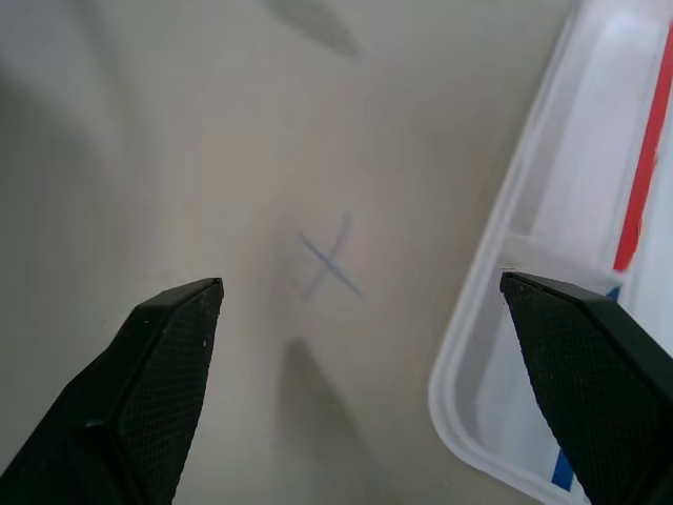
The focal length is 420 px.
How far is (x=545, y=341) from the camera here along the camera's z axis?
0.271 feet

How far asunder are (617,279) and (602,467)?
0.283 feet

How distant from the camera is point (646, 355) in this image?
62mm

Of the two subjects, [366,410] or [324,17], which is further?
[324,17]

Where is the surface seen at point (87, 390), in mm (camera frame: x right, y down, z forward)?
(-35, 20, 59)

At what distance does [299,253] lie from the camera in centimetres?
13.9

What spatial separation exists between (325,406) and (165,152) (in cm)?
10.8

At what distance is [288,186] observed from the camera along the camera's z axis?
0.490 feet

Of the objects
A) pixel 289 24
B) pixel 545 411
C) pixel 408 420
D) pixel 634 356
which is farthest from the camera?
pixel 289 24

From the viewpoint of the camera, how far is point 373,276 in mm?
136

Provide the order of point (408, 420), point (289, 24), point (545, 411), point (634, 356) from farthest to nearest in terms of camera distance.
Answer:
point (289, 24)
point (408, 420)
point (545, 411)
point (634, 356)

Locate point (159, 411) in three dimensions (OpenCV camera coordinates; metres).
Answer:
(-0.027, 0.026, 0.066)

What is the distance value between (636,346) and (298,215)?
10.4 centimetres

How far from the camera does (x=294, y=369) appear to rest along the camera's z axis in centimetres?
12.4

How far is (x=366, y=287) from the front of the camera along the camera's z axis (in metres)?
0.134

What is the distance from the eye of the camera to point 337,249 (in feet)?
0.458

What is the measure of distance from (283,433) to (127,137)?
0.122 m

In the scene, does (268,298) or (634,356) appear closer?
(634,356)

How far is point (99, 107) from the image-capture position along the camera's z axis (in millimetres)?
164

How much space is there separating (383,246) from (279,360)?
50mm

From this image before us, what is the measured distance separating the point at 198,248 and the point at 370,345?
65 millimetres

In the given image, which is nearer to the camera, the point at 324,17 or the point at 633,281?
the point at 633,281

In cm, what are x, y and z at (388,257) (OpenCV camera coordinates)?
(1.9, 0.1, 13.8)
